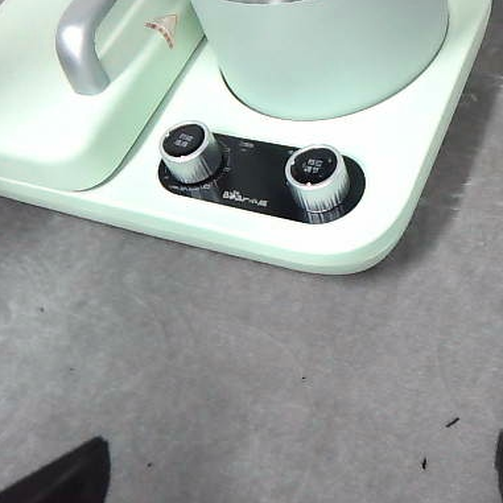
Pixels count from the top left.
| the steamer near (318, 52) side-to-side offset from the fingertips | 0.9 centimetres right |
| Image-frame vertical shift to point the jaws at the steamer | Up |
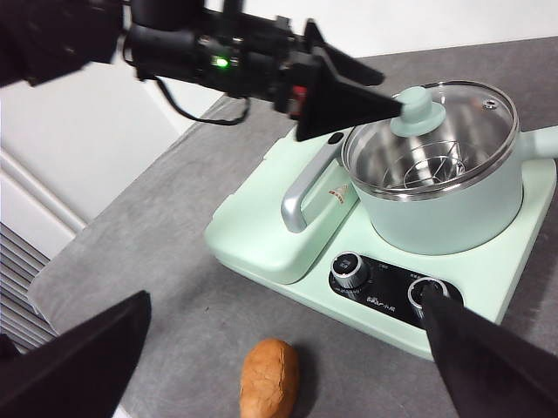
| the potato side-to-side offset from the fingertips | 1.6 centimetres left |
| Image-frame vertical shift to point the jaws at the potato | Down |
